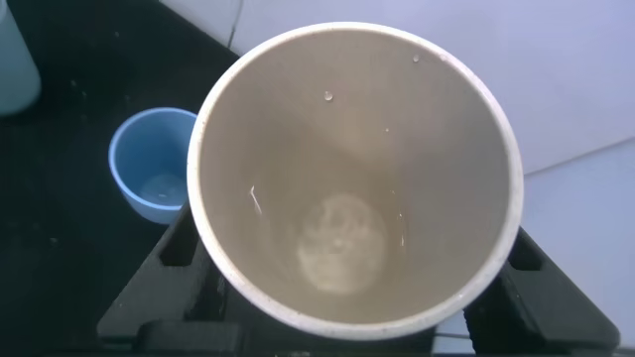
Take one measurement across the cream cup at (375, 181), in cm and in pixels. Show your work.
Real size ≈ 7.5 cm
Edge pixels: (189, 181), (522, 181)
Size in the image = 522 - 189 = 333 px
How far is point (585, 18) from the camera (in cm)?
27.2
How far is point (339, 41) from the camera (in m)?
0.091
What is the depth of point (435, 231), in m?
0.103
